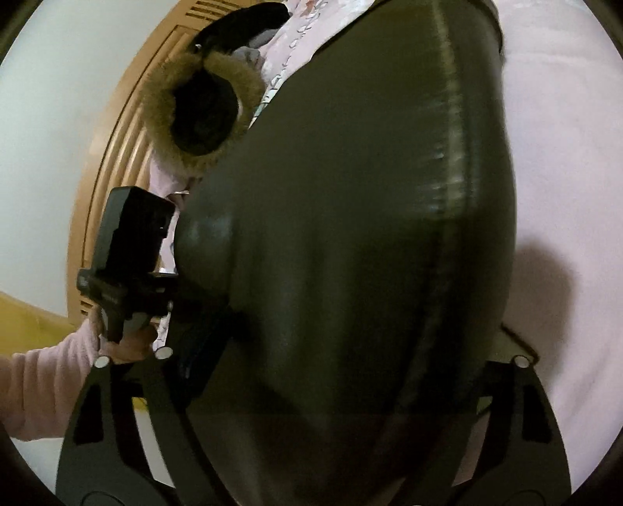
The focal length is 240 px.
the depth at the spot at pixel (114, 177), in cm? 71.6 centimeters
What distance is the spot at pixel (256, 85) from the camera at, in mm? 413 millimeters
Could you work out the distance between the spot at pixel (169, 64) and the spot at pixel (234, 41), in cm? 26.1 centimeters
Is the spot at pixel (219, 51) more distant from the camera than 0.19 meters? yes
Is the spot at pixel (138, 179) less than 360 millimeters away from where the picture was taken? no
